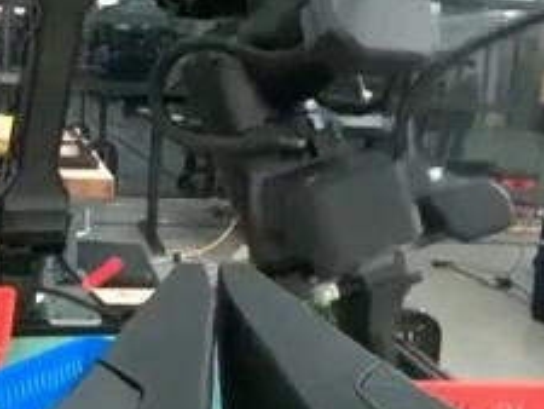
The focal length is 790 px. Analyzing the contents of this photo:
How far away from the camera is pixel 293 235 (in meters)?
0.367

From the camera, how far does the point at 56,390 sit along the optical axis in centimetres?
57.7

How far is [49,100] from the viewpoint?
2.181 ft

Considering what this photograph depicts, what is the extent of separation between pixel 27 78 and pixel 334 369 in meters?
0.624

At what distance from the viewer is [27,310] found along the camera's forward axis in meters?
0.723

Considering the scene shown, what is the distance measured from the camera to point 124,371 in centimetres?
7.3

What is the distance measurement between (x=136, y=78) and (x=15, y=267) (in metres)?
2.998

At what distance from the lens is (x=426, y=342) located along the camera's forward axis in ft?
2.648

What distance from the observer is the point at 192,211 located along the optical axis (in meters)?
3.888

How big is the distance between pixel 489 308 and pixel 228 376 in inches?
141.05

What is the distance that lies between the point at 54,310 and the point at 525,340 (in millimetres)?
2719

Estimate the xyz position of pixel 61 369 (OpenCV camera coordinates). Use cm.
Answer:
(-15.9, 12.3, 58.1)

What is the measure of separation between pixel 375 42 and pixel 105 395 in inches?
11.04

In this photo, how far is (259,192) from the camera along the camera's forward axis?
373 mm

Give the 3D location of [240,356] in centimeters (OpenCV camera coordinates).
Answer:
(-0.4, 1.7, 9.0)

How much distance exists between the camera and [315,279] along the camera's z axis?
373 mm

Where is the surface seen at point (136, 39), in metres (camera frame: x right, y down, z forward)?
(-0.638, -0.769, 3.615)
